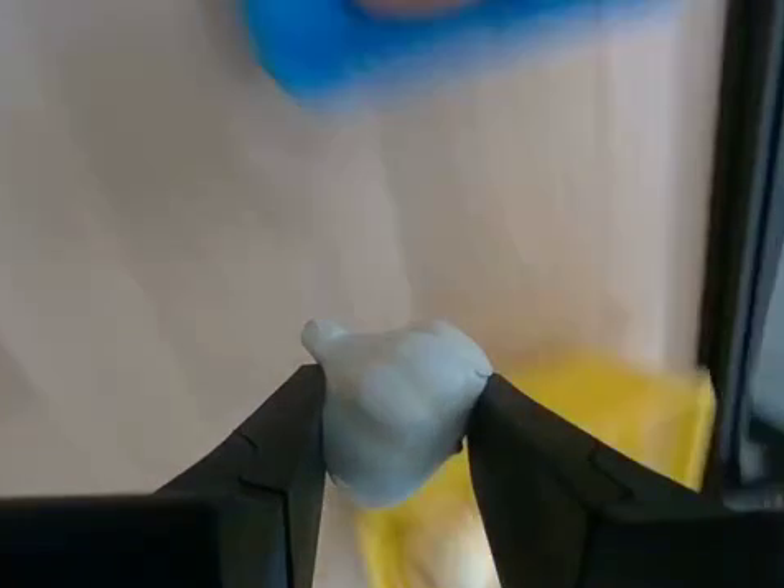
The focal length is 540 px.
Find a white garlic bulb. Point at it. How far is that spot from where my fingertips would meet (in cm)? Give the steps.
Where the fingertips would meet: pixel (408, 390), depth ≈ 10.9 cm
White garlic bulb: pixel (396, 414), depth ≈ 9.0 cm
Ahead = object depth − fingertip depth = 9.0 − 10.9 = -1.9 cm
Right of the fingertips ≈ -0.4 cm
Down from the fingertips ≈ 0.1 cm
Distance = √(ahead² + right² + down²) = √((-1.9)² + (-0.4)² + 0.1²) = 1.9 cm
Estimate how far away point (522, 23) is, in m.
0.132
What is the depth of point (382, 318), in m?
0.218
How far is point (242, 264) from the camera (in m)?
0.190
